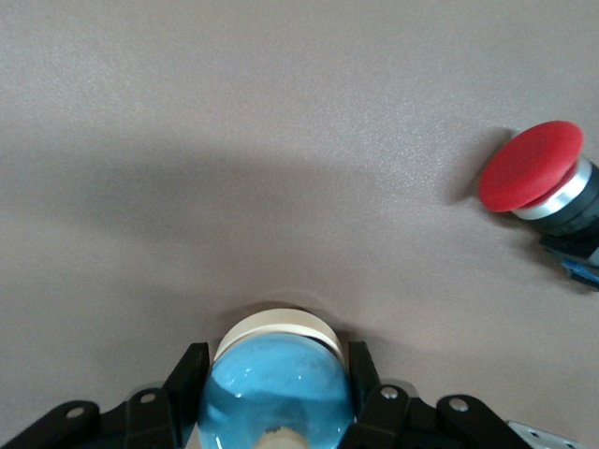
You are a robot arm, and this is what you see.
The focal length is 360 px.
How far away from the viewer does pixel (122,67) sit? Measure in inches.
The camera is 5.7in from pixel (122,67).

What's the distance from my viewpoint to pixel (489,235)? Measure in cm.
About 15.4cm from the camera.

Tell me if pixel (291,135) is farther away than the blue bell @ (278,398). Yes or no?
yes

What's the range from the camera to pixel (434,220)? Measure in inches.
About 6.0in from the camera.

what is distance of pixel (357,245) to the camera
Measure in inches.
Approximately 6.1in.

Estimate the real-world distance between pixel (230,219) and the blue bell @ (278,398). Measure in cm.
Looks like 7.2cm.

